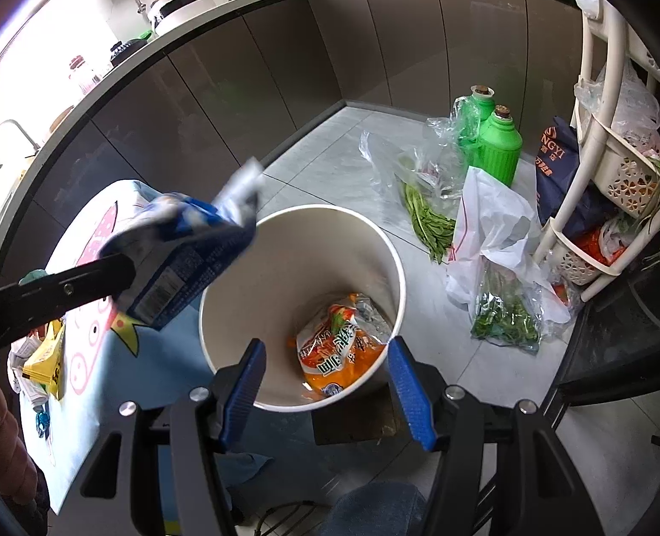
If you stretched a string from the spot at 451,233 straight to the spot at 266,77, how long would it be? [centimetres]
Roughly 96.2 centimetres in a straight line.

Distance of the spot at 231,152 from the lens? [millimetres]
The depth is 979 millimetres.

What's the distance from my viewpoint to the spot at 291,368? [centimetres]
The depth is 35.4 centimetres.

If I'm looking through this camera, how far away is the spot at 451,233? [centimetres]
It's roughly 67.6 centimetres from the lens.

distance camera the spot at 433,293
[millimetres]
The spot at 433,293 sits about 668 millimetres away.

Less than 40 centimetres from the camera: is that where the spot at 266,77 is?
no

